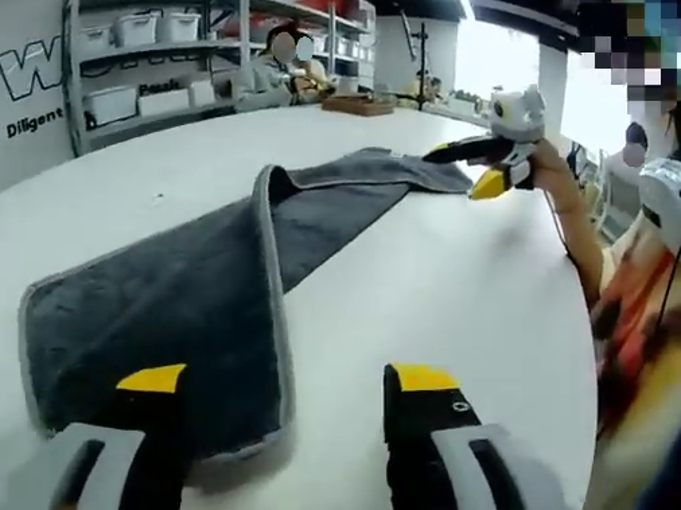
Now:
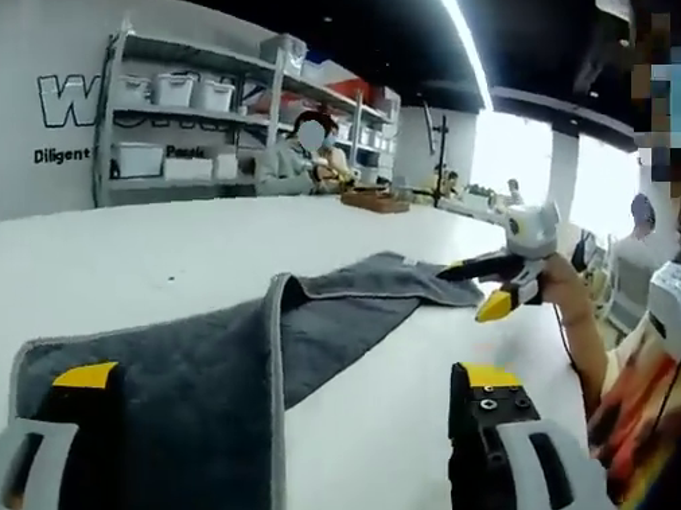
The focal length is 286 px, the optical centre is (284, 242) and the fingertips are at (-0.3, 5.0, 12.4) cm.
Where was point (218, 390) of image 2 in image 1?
[215, 282]
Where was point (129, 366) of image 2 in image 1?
[127, 281]
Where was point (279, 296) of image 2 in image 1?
[266, 184]
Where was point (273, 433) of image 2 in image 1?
[273, 314]
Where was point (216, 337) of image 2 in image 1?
[208, 235]
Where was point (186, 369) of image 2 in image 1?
[181, 268]
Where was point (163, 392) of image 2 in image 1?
[161, 294]
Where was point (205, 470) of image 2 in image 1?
[212, 364]
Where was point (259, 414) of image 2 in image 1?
[257, 296]
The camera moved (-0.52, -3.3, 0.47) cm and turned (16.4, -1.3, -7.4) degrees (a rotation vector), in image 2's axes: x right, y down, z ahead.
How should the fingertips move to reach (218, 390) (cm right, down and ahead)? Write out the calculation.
Match in image 1: (215, 282)
Lens distortion: too large to triangulate
Depth by eye: about 20.6 cm
Right of the camera: about -5.3 cm
Down from the camera: about 12.1 cm
From the fingertips = (right, down, depth) - fingertips = (-5.3, 12.1, 20.6) - (-0.3, 5.0, 12.4) = (-5.0, 7.1, 8.2) cm
Is that point where the fingertips would close? no
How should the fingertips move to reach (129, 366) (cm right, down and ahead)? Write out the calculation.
Match in image 1: (127, 281)
Lens distortion: too large to triangulate
Depth by eye: about 20.9 cm
Right of the camera: about -13.7 cm
Down from the camera: about 11.0 cm
From the fingertips = (right, down, depth) - fingertips = (-13.7, 11.0, 20.9) - (-0.3, 5.0, 12.4) = (-13.4, 6.0, 8.5) cm
Is that point where the fingertips would close? no
